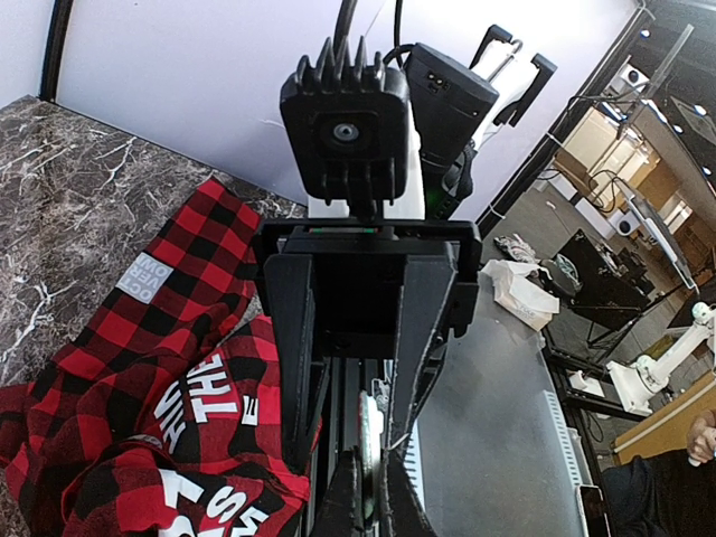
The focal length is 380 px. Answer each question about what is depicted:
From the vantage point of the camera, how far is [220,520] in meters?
0.20

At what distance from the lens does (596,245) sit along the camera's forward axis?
10.669 feet

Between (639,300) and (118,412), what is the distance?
4074mm

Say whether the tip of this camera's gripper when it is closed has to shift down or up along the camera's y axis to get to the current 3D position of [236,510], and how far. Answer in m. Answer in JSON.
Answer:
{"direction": "down", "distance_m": 0.113}

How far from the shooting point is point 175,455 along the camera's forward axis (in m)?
0.24

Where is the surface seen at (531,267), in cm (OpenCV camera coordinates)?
(43.3, 0.2, 85.7)

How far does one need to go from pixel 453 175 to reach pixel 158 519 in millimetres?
285

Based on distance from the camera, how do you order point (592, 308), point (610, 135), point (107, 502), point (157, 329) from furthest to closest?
point (610, 135) > point (592, 308) > point (157, 329) > point (107, 502)

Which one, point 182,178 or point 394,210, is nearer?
point 394,210

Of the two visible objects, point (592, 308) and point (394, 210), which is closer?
point (394, 210)

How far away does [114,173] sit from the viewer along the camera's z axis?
529 millimetres

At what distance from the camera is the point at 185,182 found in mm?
604

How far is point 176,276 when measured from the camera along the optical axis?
0.46 m

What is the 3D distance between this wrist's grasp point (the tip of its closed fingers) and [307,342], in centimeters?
5.3

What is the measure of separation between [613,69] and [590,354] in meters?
3.08

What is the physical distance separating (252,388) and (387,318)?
20.0 centimetres

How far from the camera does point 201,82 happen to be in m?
0.63

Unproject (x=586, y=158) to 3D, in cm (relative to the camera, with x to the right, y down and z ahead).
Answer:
(291.1, -134.6, 402.7)

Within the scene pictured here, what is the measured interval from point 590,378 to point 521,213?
148.25 inches

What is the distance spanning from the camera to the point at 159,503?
0.15 meters

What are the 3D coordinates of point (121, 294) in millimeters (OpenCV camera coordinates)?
(-275, 33, 401)

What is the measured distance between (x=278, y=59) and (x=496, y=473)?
76.0cm

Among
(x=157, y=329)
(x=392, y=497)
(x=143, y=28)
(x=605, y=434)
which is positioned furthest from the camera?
(x=605, y=434)

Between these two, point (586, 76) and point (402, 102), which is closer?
point (402, 102)

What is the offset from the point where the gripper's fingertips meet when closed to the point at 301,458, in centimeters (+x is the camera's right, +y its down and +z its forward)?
(-1.9, 1.0, 2.5)

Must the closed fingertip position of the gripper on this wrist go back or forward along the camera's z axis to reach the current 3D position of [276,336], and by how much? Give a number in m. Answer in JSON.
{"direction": "forward", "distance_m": 0.043}

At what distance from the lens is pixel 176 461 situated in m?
0.23
